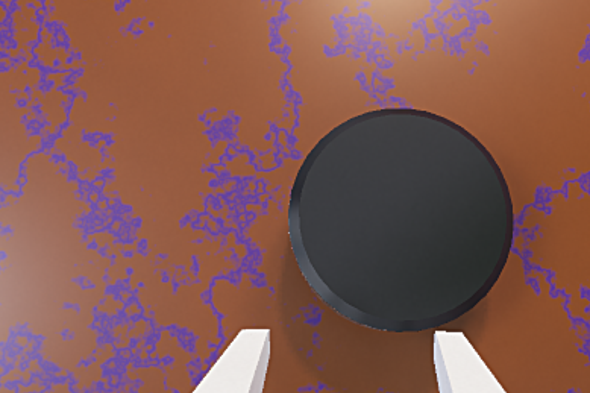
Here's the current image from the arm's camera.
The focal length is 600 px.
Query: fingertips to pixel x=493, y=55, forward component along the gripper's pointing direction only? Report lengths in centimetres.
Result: around 16.7 cm
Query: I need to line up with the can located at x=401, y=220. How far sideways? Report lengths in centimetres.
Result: 1.7 cm to the right
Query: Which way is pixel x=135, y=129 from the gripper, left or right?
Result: left
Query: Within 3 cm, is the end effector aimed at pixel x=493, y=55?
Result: no
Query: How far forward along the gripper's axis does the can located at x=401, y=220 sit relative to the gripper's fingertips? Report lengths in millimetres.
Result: around 92 mm
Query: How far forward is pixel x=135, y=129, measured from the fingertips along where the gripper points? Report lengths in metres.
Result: around 0.138 m
